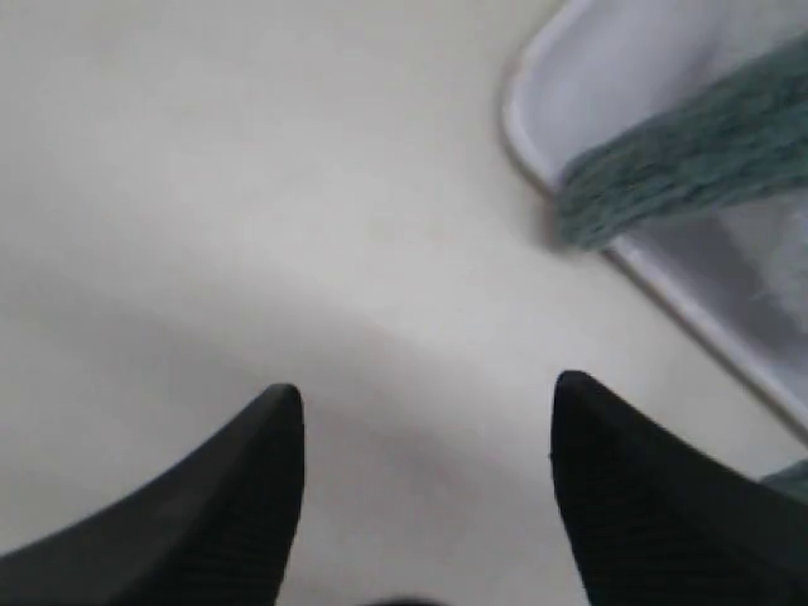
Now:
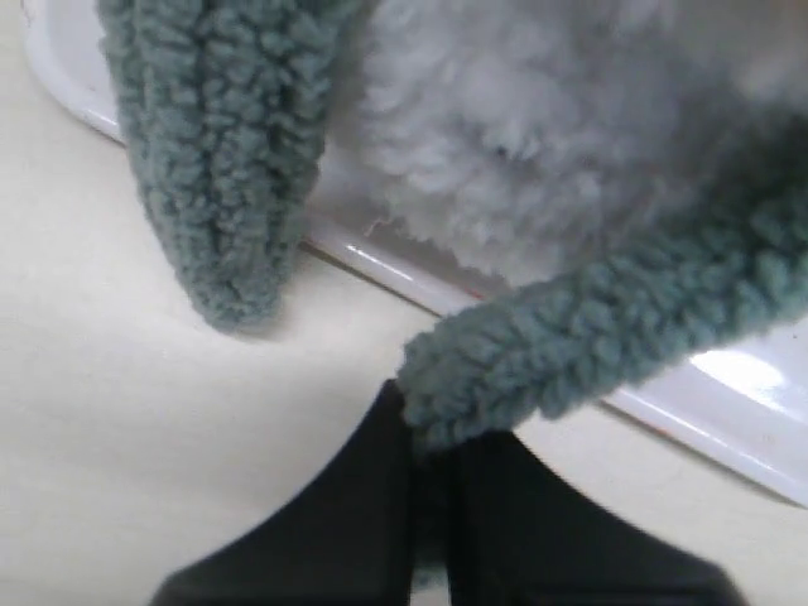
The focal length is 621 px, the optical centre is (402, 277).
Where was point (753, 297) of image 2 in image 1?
out of view
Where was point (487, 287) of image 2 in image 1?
[756, 334]
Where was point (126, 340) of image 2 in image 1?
[510, 318]
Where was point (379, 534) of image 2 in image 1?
on the gripper
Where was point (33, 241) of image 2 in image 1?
[461, 238]
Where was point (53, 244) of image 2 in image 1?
[473, 243]
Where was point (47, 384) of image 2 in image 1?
[458, 337]
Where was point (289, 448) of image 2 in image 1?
hidden
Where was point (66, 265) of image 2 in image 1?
[479, 259]
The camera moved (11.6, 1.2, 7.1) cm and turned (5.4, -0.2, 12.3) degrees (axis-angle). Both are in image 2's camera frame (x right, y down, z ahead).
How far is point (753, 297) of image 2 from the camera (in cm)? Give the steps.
Match in image 1: out of view, so can't triangulate
Depth ≈ 7.7 cm
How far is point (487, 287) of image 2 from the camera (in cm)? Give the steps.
Match in image 1: (756, 334)
Lens distortion: small
Corrected for the turn = (756, 334) rotated by (-5.4, 0.2, -12.3) degrees = (772, 315)
Shift in x = 772 − 487 = 285 px
Pixels from centre = 772 − 402 = 370 px
Depth = (focal length × move right − pixels from centre × move ahead) / shift = (621 × 11.6 − 370 × 7.1) / 285 = (7203.6 − 2627) / 285 = 4576.6 / 285 = 16.1 cm
